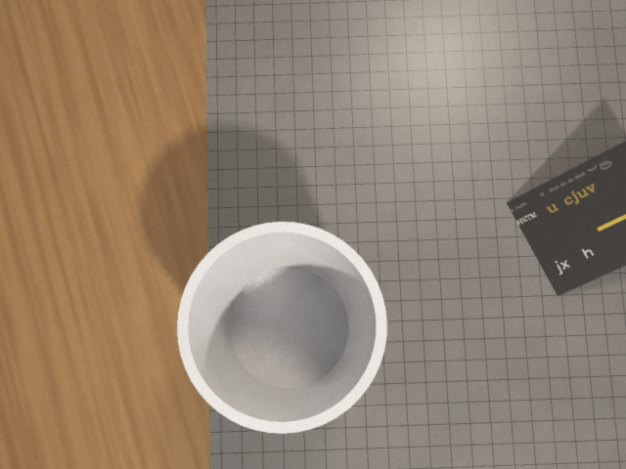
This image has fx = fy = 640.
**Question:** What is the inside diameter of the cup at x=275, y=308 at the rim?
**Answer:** 2.8 inches

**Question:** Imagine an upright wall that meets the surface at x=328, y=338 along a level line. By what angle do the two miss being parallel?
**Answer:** 90°

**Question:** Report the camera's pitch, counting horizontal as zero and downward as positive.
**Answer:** 81°

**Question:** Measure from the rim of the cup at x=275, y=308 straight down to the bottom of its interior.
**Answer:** 2.8 inches

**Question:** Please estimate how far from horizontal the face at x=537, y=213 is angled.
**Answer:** 24°

